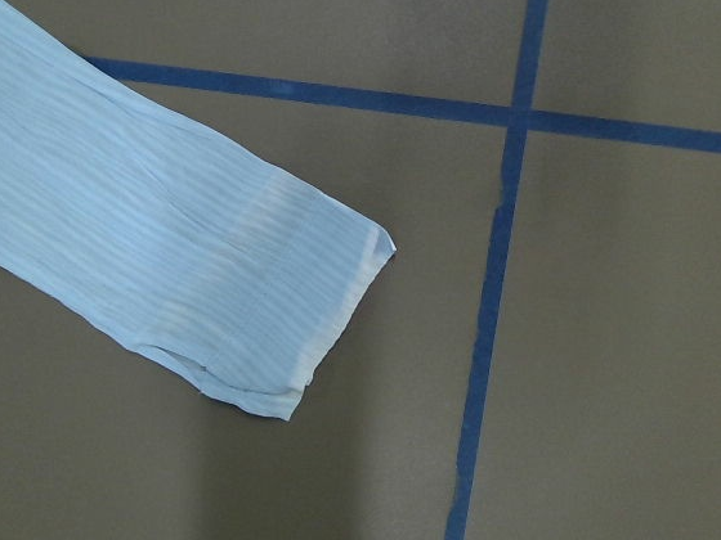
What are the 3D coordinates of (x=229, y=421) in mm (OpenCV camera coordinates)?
(-70, 81, 317)

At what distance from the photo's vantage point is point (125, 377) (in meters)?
0.321

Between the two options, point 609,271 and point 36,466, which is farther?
point 36,466

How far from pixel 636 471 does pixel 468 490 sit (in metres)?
0.086

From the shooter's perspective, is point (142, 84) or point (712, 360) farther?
point (142, 84)

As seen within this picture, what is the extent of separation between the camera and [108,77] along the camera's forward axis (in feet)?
1.039

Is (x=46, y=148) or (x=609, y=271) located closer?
(x=609, y=271)

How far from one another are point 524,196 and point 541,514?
164 mm

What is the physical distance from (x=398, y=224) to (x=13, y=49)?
0.225 m

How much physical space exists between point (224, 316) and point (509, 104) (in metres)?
0.182

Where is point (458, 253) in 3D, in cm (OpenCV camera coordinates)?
(5.0, -0.8, 30.5)

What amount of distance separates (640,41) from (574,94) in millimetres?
40

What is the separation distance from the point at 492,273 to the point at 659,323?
0.087 meters

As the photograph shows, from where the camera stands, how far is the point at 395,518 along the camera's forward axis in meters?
0.310

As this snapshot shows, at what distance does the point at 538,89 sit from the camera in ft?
0.982

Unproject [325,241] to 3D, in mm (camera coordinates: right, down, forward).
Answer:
(-18, -15, 306)

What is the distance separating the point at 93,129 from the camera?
0.317 meters

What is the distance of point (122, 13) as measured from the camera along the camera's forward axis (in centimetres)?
31.7

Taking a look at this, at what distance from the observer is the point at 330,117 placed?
0.309m

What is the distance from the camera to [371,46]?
1.003ft

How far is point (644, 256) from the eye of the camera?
0.974 ft
